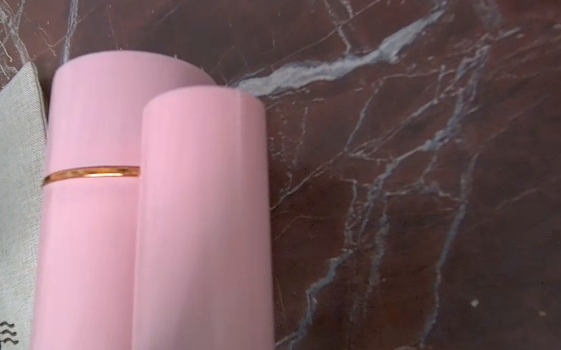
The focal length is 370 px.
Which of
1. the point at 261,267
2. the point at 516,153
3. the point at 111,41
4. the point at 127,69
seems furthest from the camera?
the point at 111,41

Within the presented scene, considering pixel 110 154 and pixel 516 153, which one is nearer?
pixel 110 154

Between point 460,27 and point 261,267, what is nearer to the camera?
point 261,267

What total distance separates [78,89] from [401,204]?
0.117 meters

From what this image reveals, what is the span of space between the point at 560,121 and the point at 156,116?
4.74 inches

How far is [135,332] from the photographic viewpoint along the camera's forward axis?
79 mm

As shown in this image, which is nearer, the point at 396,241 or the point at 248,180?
the point at 248,180

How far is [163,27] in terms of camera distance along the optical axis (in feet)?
0.611

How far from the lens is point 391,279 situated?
0.465 feet

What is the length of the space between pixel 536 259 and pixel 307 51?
10.1cm

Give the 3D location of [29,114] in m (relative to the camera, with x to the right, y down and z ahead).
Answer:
(-0.161, -0.037, 0.210)

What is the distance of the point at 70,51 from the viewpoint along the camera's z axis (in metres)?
0.210

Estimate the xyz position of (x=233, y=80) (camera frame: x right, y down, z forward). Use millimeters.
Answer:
(-23, -41, 170)

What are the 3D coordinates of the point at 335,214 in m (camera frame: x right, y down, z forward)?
(0.019, 0.014, 0.150)

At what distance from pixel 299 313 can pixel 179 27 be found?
13.9 centimetres

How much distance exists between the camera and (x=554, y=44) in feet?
0.441

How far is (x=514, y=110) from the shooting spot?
5.35 inches

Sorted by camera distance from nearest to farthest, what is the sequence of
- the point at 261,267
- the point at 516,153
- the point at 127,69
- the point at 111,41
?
the point at 261,267, the point at 127,69, the point at 516,153, the point at 111,41

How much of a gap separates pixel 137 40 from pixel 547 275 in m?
0.194

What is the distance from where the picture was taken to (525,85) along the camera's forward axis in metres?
0.135

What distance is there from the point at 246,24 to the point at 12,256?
0.641 feet

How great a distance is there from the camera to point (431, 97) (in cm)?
14.3

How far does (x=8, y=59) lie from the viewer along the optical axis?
0.233 m
